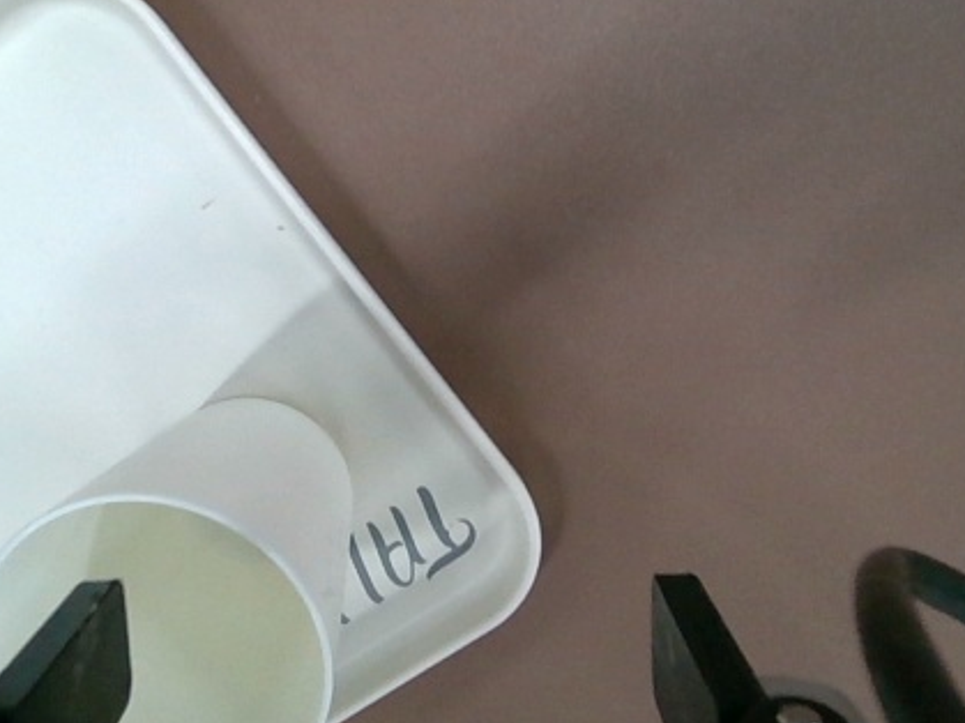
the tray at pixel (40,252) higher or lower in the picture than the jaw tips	higher
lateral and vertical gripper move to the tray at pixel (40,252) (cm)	left by 10; up by 5
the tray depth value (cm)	25
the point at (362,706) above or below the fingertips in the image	below
